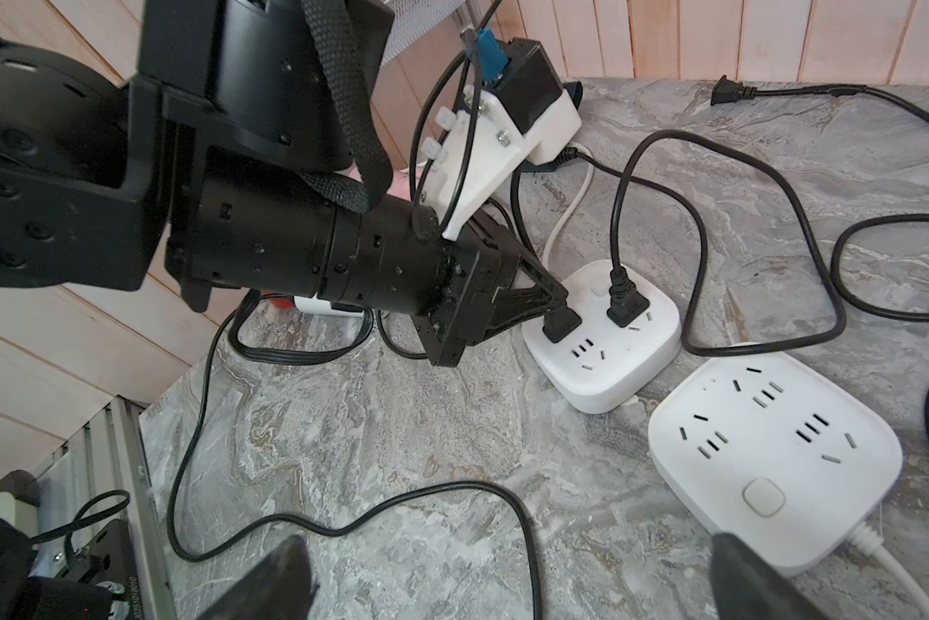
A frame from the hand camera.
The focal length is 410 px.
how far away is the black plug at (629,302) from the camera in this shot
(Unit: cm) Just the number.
28.7
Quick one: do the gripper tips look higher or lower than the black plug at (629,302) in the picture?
lower
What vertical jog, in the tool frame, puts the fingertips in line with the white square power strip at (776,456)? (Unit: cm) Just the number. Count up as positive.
-6.5
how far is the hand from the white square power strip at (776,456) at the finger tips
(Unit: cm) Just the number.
18.2
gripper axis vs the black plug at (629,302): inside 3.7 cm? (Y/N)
N
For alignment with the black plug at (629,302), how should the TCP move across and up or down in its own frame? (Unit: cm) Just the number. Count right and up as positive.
[7.9, -2.8]
